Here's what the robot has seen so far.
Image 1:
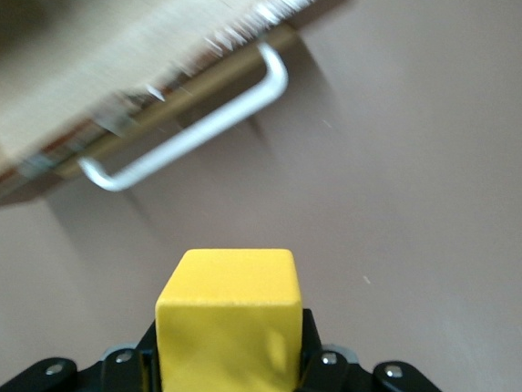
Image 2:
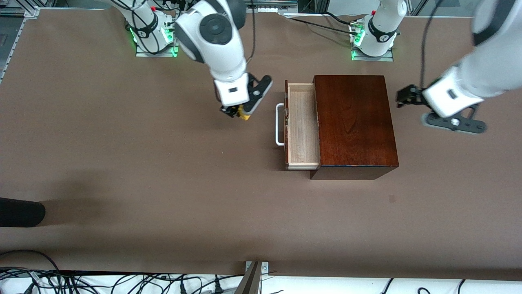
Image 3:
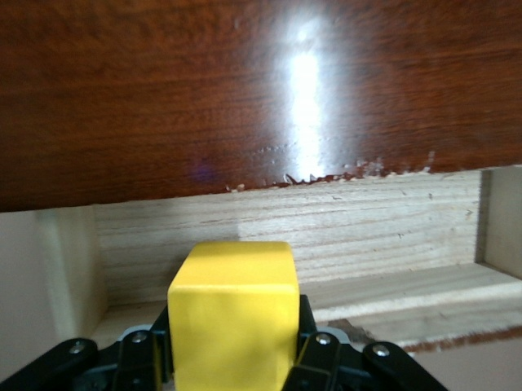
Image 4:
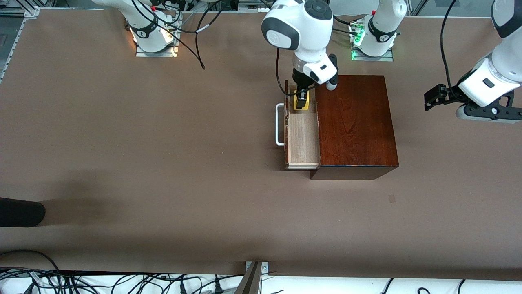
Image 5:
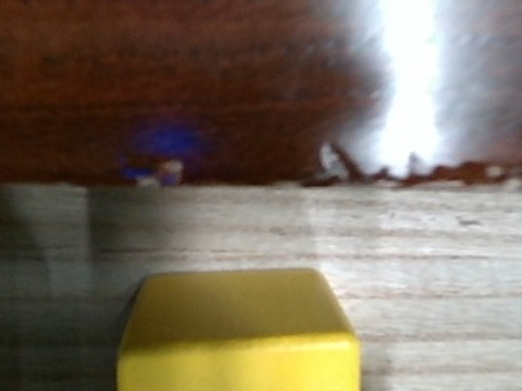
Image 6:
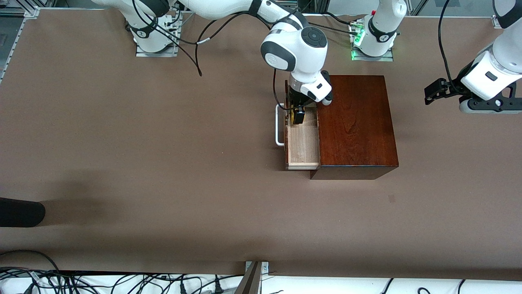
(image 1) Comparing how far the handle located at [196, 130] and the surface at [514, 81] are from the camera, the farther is the surface at [514, 81].
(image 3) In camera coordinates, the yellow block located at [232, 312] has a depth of 118 mm.
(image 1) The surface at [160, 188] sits 418 mm from the camera.
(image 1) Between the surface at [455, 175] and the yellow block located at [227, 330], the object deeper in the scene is the surface at [455, 175].
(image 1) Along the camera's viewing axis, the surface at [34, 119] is 290 mm out.
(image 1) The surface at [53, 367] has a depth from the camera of 106 mm.
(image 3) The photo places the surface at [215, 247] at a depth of 153 mm.
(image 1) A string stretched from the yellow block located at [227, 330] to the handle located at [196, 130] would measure 172 mm.
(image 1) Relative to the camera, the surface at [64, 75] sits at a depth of 285 mm.
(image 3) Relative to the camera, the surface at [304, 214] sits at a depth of 235 mm.
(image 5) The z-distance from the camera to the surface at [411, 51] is 81 mm.
